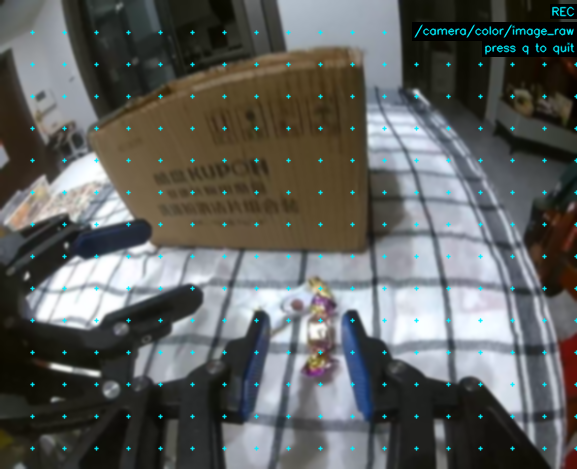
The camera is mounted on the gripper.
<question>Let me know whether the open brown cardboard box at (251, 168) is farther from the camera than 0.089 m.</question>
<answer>Yes</answer>
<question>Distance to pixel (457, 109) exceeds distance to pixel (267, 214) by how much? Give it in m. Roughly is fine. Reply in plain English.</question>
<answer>It's 1.97 m farther away.</answer>
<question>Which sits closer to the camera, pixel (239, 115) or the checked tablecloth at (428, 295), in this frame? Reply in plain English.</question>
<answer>Pixel (239, 115), I think.</answer>
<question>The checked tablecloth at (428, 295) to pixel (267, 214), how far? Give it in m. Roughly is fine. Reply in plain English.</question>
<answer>Estimated: 0.14 m.</answer>
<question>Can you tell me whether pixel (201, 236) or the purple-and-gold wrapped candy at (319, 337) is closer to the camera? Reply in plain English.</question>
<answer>The purple-and-gold wrapped candy at (319, 337) is nearer.</answer>
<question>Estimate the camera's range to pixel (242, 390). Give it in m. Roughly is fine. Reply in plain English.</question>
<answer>Around 0.07 m.</answer>
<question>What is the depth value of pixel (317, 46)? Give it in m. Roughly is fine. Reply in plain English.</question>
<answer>About 1.07 m.</answer>
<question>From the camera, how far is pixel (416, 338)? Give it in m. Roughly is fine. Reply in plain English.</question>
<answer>It's 0.15 m away.</answer>
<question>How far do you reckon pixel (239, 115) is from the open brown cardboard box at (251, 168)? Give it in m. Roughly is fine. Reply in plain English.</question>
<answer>It's about 0.04 m.</answer>
